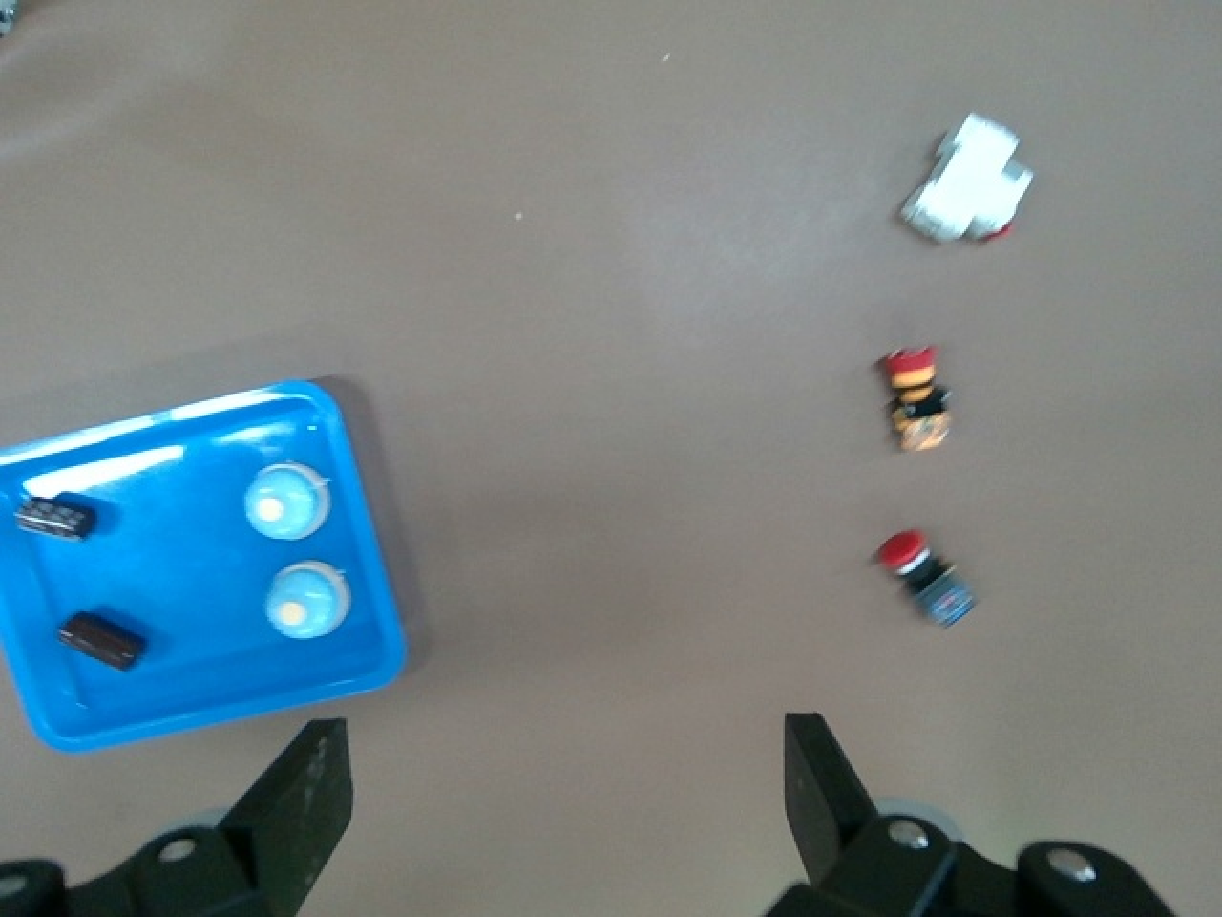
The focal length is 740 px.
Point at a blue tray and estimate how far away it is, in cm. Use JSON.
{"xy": [176, 568], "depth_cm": 63.1}
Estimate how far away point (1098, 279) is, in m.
0.59
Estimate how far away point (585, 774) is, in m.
0.65
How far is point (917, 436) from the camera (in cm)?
58.3
